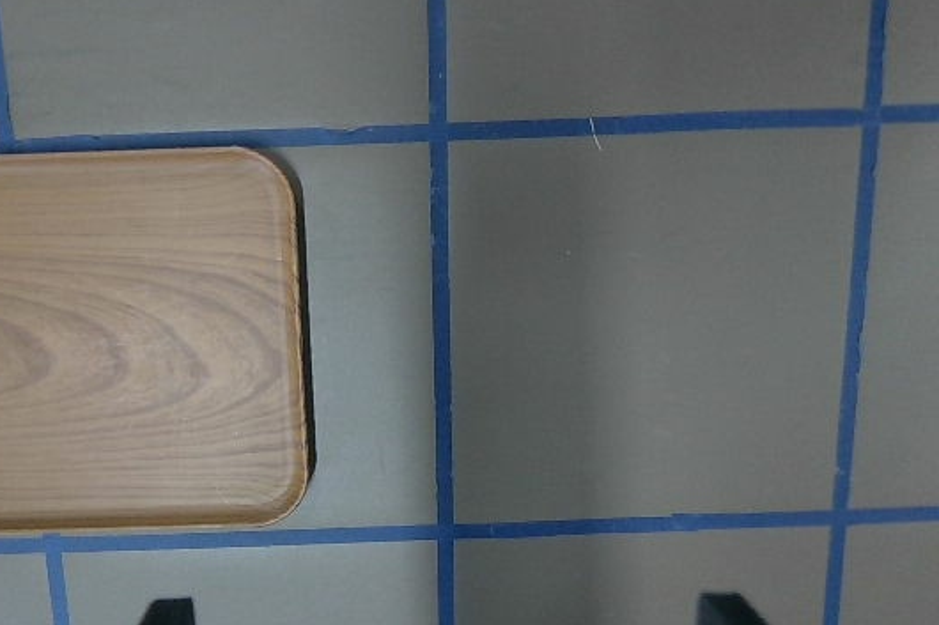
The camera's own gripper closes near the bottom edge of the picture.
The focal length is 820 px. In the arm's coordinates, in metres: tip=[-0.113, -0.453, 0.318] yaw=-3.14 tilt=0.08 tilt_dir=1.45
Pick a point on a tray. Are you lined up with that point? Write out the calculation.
Tray: at (55, 337)
Where the gripper would land: (403, 321)
Gap right in the picture ≈ -0.203 m
Gap up in the picture ≈ -0.008 m
Picture right, in the arm's axes = (cos(yaw), sin(yaw)) = (cos(-3.14), sin(-3.14)) = (-1.000, -0.002)
Picture up, in the arm's axes = (-sin(yaw), cos(yaw)) = (0.002, -1.000)
Move = gap right × picture right + gap up × picture up = -0.203 × (-1.000, -0.002) + (-0.008) × (0.002, -1.000) = (0.203, 0.008) m
Target = tip + move = (-0.113, -0.453) + (0.203, 0.008) = (0.090, -0.445) m
Length of the move = √(0.203² + 0.008²) = 0.203 m
Lined up (within 0.02 m)? 0.203 ≥ 0.02, so no
